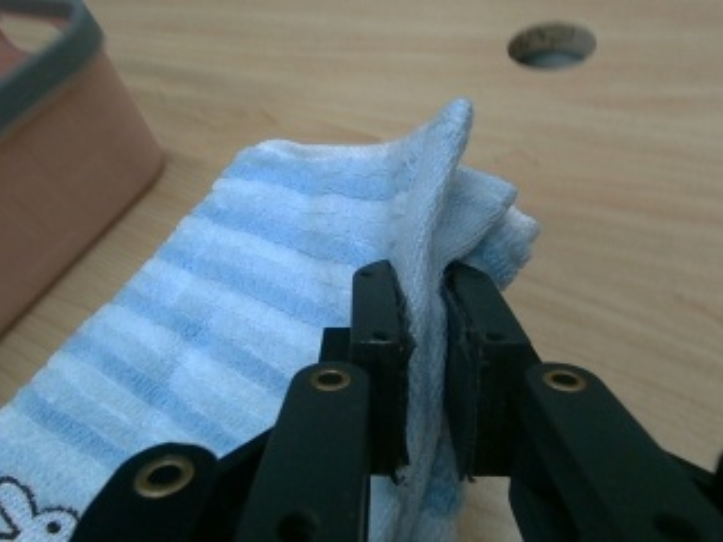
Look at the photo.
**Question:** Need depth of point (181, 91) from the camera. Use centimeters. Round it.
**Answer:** 34 cm or so.

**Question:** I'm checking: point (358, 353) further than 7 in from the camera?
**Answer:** no

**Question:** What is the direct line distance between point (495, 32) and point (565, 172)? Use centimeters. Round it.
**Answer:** About 13 cm, straight-line.

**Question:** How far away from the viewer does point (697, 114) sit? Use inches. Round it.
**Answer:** Depth: 9 in.

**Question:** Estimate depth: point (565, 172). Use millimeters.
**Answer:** Around 222 mm.

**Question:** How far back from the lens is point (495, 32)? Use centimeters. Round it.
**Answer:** Somewhere near 30 cm.

